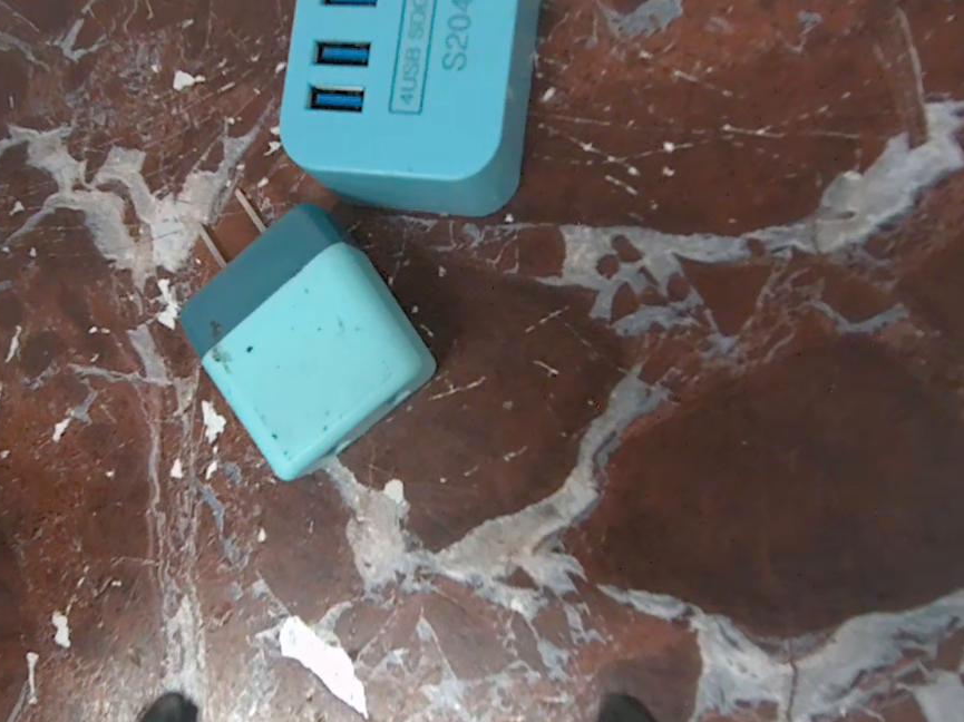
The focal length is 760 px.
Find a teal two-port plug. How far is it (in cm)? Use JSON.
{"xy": [298, 329], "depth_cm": 16.3}
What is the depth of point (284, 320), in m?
0.16
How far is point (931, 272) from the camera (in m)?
0.16
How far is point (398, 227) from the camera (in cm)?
18.8
